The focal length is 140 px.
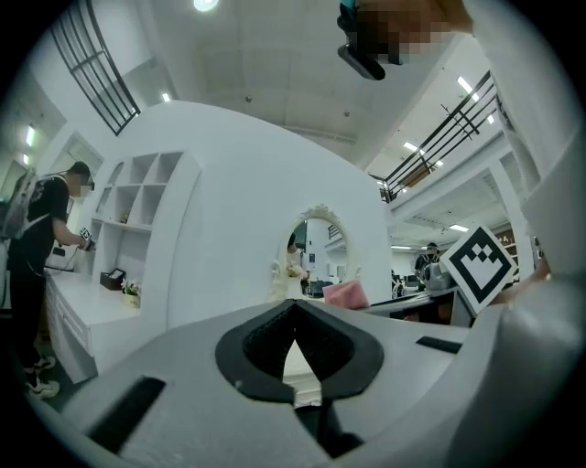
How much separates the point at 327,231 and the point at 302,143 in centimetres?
92.4

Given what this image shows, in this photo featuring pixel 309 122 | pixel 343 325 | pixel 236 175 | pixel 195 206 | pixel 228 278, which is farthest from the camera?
pixel 309 122

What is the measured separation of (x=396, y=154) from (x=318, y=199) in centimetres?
528.7

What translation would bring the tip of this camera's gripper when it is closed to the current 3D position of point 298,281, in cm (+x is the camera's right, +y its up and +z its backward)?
(2.8, -23.5, -65.7)

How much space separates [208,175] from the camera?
103.0 cm

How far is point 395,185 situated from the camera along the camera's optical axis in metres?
3.108

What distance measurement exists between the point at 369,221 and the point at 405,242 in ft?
17.520

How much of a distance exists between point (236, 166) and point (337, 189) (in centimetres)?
89.3

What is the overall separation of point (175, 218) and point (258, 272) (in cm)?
72.0

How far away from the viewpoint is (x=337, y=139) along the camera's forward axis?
438.4 cm

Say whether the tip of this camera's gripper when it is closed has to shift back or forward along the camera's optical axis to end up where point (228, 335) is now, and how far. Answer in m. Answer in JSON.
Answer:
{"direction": "back", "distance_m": 0.054}

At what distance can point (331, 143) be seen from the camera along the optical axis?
458.6 centimetres

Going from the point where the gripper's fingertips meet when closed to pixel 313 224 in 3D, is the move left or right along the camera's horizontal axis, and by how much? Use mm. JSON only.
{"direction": "right", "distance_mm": 149}

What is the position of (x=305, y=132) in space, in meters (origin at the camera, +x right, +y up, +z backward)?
(0.454, 3.527, -4.319)

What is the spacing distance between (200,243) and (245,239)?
0.340 metres

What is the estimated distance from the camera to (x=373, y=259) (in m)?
0.973

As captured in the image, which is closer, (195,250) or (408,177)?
(195,250)

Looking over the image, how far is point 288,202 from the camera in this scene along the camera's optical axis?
3.431 ft

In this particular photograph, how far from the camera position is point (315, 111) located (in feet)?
11.693

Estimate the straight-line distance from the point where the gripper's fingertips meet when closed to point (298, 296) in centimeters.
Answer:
71.9

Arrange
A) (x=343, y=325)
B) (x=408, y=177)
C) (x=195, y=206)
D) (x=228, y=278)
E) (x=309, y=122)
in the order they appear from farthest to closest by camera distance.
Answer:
(x=309, y=122)
(x=408, y=177)
(x=195, y=206)
(x=228, y=278)
(x=343, y=325)

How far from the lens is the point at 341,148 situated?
4.705 meters

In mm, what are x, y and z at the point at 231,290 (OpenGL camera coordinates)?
(-402, -388, -821)

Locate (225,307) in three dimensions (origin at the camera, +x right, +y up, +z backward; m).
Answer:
(-0.437, -0.500, -0.783)

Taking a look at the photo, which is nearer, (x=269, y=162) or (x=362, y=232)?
(x=362, y=232)

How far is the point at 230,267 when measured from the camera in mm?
863

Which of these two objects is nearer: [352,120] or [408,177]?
[408,177]
